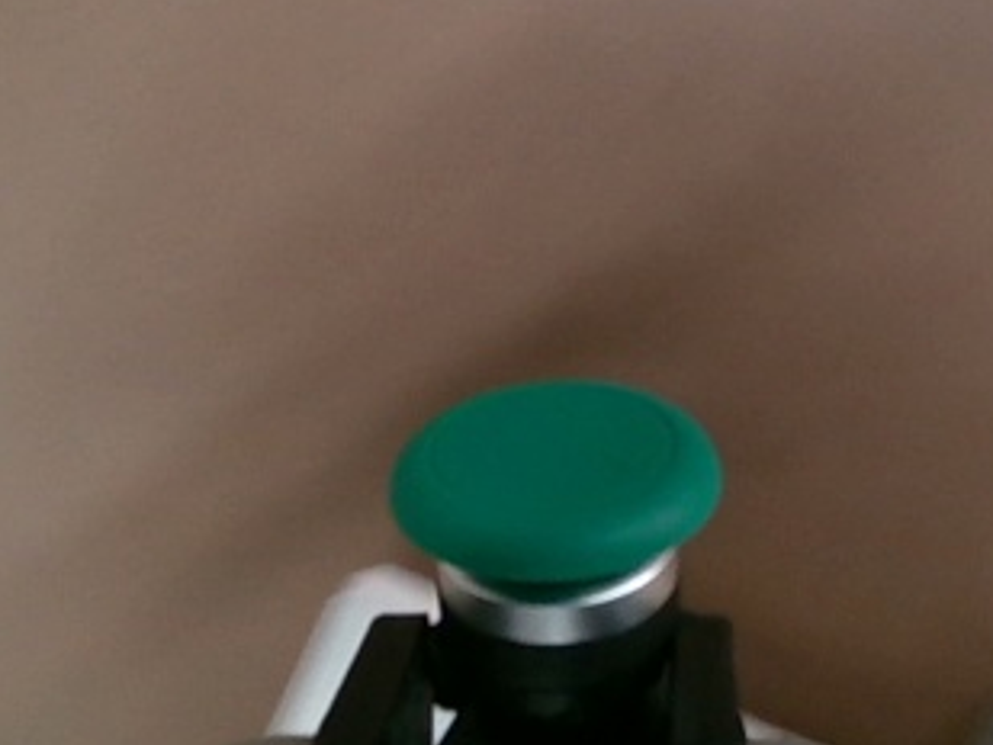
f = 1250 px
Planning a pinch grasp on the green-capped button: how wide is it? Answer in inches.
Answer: 1.5 inches
